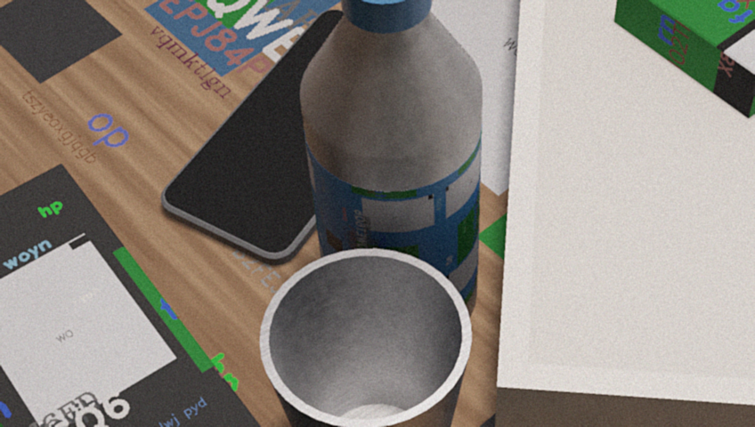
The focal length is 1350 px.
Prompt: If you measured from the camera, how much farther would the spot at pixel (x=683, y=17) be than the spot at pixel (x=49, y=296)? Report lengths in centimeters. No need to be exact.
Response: 13

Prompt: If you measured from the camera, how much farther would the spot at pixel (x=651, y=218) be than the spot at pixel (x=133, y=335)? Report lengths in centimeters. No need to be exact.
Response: 10

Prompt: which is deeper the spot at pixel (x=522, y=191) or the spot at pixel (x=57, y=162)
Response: spot at pixel (x=57, y=162)

